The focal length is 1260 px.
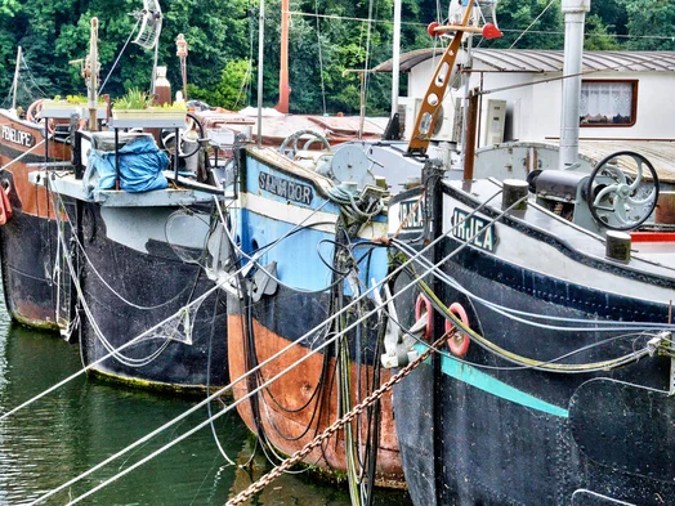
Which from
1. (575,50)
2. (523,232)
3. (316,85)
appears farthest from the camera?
(316,85)

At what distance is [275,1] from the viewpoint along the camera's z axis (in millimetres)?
49255

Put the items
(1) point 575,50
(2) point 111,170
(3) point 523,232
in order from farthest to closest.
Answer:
(2) point 111,170 > (1) point 575,50 > (3) point 523,232

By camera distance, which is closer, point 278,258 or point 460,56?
point 278,258

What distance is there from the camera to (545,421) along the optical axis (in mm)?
7320

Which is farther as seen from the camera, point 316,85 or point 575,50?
point 316,85

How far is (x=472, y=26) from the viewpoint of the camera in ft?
44.7

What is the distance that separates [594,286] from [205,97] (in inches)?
1894

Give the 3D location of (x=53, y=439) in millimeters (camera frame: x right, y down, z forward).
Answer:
(-3141, 2066, 13853)

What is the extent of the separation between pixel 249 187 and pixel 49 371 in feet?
17.9

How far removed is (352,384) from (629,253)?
175 inches

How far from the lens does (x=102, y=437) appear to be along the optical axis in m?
14.0

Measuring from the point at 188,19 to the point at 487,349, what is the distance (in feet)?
156

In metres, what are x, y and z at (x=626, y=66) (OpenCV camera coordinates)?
(3.73, -2.41, 16.27)

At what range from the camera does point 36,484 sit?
12.5 metres

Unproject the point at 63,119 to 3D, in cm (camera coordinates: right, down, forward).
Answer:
(-394, -193, 1803)

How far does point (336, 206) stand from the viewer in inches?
420

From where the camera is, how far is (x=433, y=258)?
28.2 feet

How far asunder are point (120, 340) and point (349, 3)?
43024mm

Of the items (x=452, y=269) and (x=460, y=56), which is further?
(x=460, y=56)

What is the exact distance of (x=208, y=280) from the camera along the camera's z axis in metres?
14.6

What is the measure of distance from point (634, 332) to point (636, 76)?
34.0 feet

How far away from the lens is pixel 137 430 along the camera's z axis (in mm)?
14075
